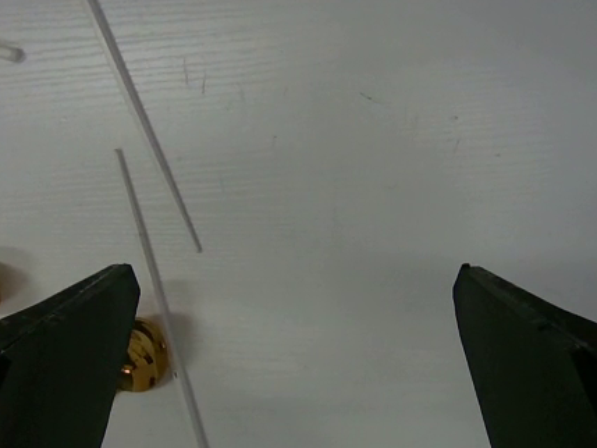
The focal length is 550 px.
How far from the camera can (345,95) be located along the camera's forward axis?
0.285m

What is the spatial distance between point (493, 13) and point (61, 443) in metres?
0.260

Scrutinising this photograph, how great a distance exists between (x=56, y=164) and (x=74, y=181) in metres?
0.015

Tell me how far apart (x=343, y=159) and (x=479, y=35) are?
3.62 inches

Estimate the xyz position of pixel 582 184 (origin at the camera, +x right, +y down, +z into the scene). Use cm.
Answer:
(14.2, -2.0, 27.4)

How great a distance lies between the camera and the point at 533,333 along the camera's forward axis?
0.325 feet

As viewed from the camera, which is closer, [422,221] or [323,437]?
[422,221]

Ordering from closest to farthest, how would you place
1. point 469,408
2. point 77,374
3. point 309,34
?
point 77,374
point 309,34
point 469,408

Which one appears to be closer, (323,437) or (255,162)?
(255,162)

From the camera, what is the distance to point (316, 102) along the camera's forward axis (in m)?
0.288

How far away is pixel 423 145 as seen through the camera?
0.283m

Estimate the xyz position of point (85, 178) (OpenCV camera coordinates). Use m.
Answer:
(-0.124, -0.026, 0.316)

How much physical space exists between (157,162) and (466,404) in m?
0.216

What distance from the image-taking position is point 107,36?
0.983 feet

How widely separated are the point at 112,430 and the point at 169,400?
0.148 ft

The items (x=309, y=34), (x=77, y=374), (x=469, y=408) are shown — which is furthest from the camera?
(x=469, y=408)

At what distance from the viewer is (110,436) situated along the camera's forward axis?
0.342 meters

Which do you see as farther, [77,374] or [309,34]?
[309,34]

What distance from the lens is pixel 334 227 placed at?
0.298m

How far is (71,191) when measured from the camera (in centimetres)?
31.9

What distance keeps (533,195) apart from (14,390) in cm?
25.6

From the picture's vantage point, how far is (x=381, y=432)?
31.4 cm

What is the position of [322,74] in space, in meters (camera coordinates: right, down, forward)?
(0.012, -0.079, 0.285)
